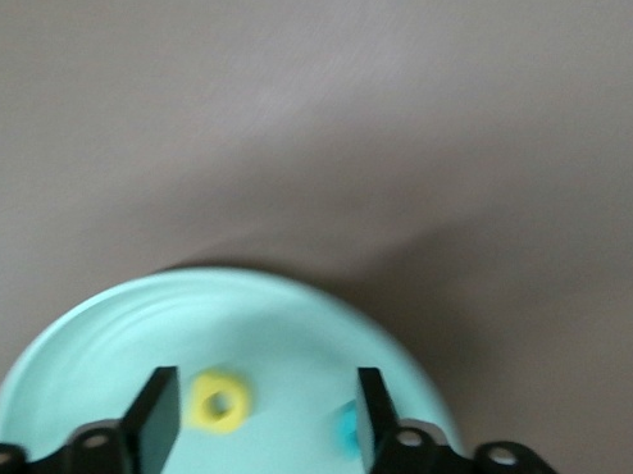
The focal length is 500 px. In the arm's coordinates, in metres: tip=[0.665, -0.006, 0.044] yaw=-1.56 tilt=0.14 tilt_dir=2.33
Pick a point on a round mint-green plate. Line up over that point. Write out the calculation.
Round mint-green plate: pixel (263, 328)
Where the gripper would land: (284, 330)
Gap right in the image ≈ -0.009 m
Gap up in the image ≈ 0.000 m
Image right, in the arm's axes = (cos(yaw), sin(yaw)) = (cos(-1.56), sin(-1.56)) = (0.011, -1.000)
Image up, in the arm's axes = (-sin(yaw), cos(yaw)) = (1.000, 0.011)
Move = gap right × image right + gap up × image up = -0.009 × (0.011, -1.000) + 0.000 × (1.000, 0.011) = (0.000, 0.009) m
Goal = tip + move = (0.665, -0.006) + (0.000, 0.009) = (0.665, 0.003) m
Length of the move = √(0.000² + 0.009²) = 0.009 m
Lined up to begin with (within 0.02 m)? 0.009 < 0.02, so yes
